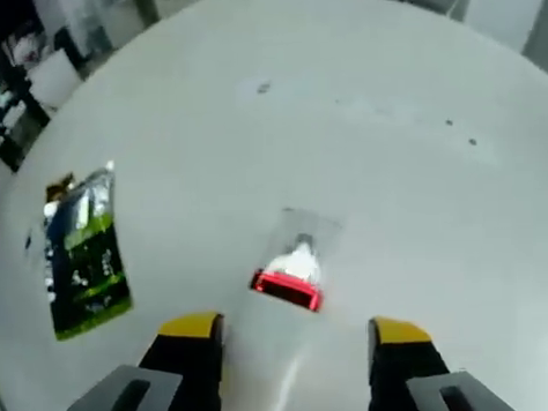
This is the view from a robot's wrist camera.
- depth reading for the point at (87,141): 25.7 centimeters
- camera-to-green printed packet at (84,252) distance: 17.3 centimeters
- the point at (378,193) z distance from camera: 17.0 centimeters
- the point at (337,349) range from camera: 12.5 centimeters
